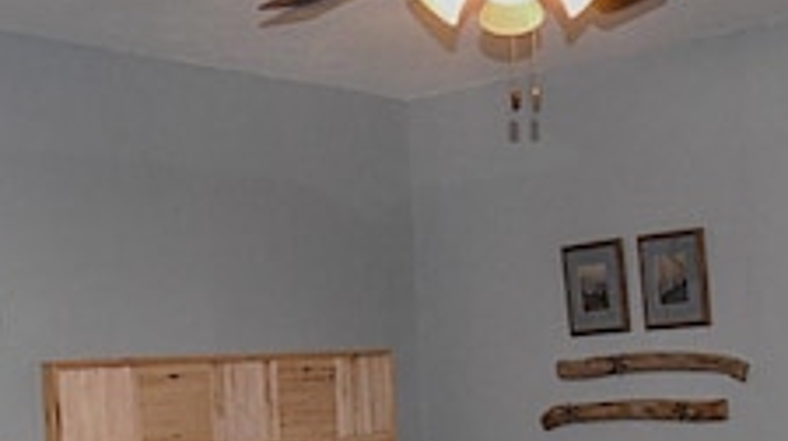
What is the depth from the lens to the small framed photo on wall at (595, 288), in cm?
497.7
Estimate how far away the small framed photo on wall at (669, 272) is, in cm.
477.0
